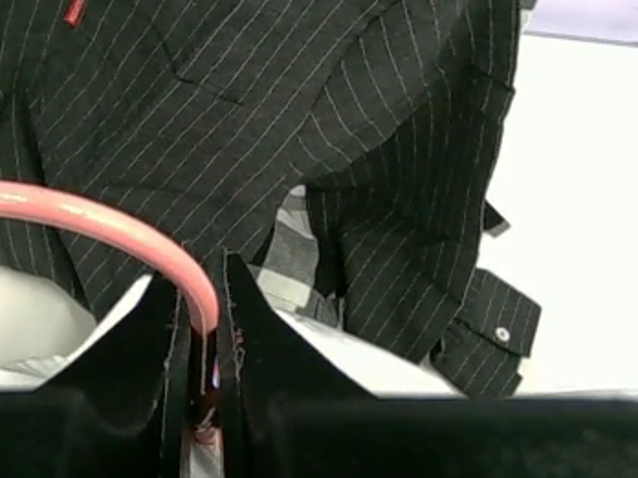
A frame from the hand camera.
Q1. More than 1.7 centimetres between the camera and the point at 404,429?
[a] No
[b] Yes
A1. b

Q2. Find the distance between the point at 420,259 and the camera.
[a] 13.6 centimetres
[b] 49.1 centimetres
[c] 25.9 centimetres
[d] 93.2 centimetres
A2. b

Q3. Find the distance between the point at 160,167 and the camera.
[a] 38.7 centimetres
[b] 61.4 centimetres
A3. a

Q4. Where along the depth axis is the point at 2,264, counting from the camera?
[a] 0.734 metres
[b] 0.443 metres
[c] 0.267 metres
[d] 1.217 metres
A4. b

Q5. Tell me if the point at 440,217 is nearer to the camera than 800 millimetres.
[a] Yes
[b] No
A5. a

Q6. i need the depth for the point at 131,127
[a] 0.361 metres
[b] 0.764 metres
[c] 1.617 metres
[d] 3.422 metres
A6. a

